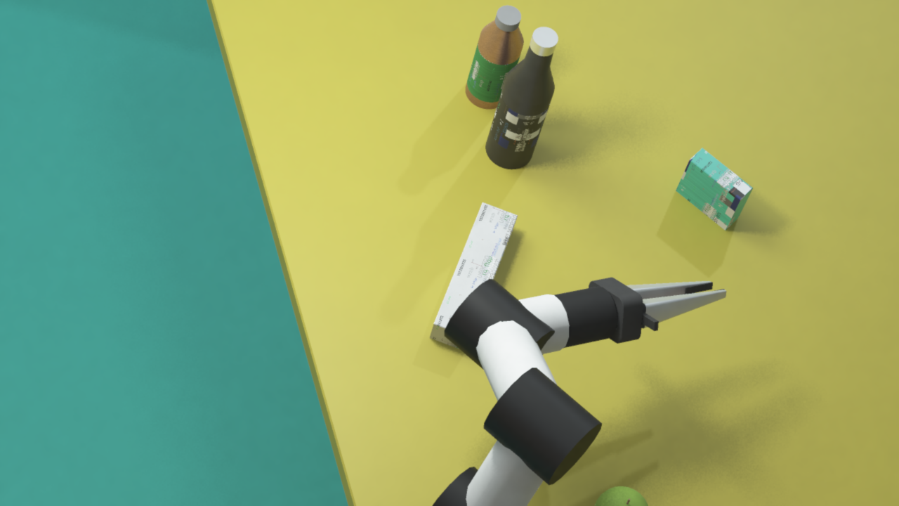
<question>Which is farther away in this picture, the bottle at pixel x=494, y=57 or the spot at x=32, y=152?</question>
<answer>spot at x=32, y=152</answer>
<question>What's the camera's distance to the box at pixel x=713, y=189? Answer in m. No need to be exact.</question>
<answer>2.7</answer>
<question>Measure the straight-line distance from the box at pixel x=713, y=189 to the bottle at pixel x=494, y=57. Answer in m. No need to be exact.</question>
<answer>0.3</answer>
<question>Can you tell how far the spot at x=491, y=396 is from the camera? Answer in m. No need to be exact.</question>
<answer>2.6</answer>
